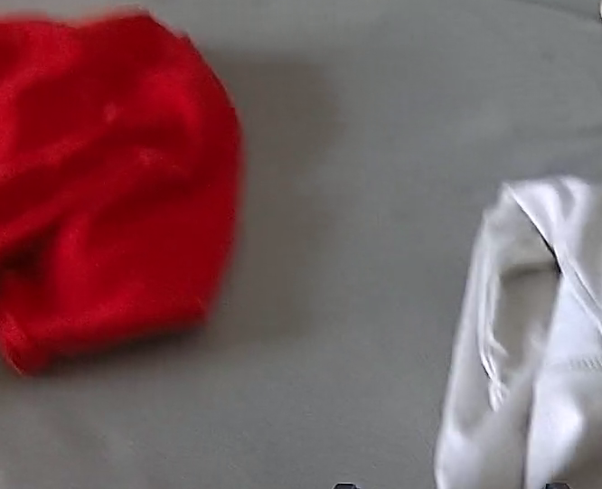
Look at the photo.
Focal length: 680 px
How far from the camera would you say the spot at (407, 189) is? Round it.
13 in.
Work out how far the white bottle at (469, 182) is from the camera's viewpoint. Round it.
White bottle not found.
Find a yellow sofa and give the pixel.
Not visible.
Is the spot at (503, 42) nearer the camera than the spot at (91, 89) is?
No.
Does this frame include the red garment?
Yes.
